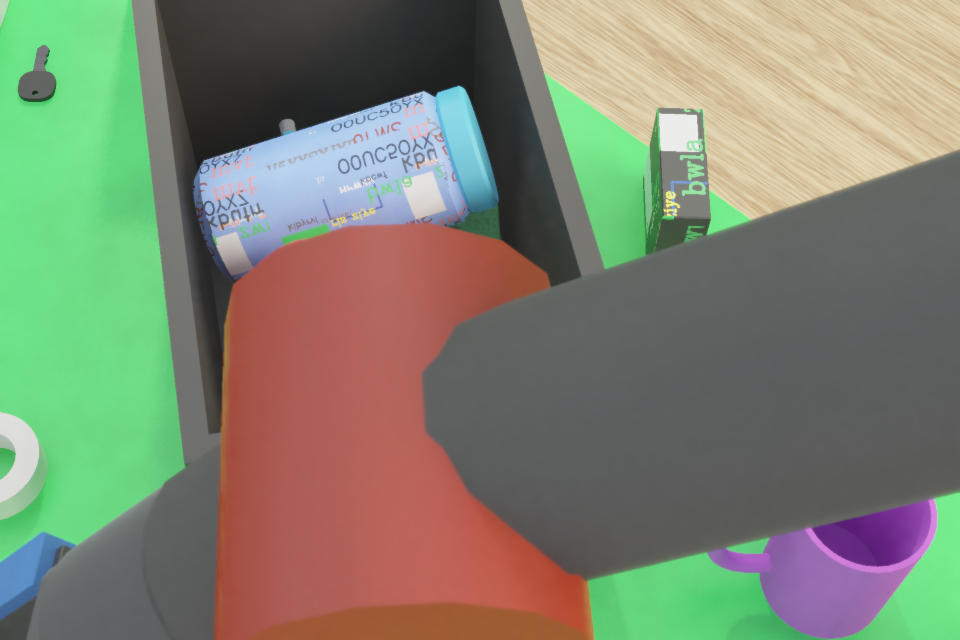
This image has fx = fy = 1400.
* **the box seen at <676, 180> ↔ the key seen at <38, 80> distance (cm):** 42.4
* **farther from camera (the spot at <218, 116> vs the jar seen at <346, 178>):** spot at <218, 116>
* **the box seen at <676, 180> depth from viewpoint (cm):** 80.1
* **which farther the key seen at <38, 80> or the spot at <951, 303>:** key seen at <38, 80>
